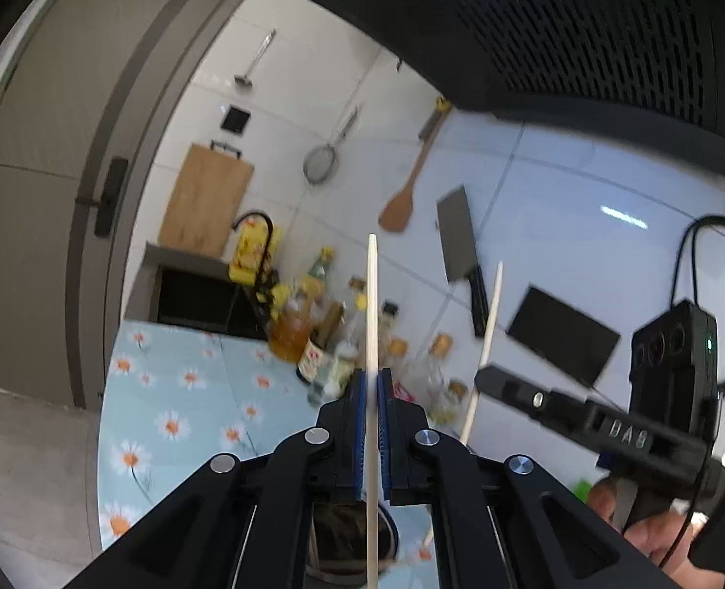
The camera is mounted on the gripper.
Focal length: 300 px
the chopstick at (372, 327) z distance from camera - 14.0 cm.
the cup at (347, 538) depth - 20.2 cm.
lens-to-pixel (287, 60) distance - 83.9 cm.
